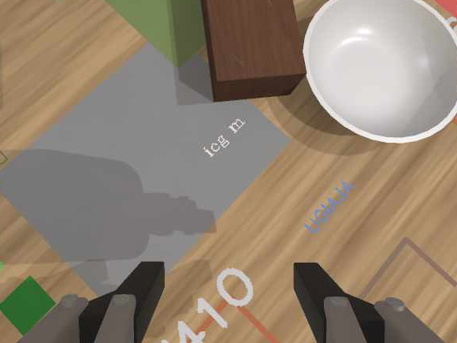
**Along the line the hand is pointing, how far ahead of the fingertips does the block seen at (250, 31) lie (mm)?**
51

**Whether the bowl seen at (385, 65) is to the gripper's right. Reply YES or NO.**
YES

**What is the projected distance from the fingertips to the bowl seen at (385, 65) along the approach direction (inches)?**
3.3

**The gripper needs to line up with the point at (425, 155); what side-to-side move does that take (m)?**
0.123 to the right

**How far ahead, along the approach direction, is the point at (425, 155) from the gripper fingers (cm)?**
7.6

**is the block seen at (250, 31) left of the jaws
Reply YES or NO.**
NO

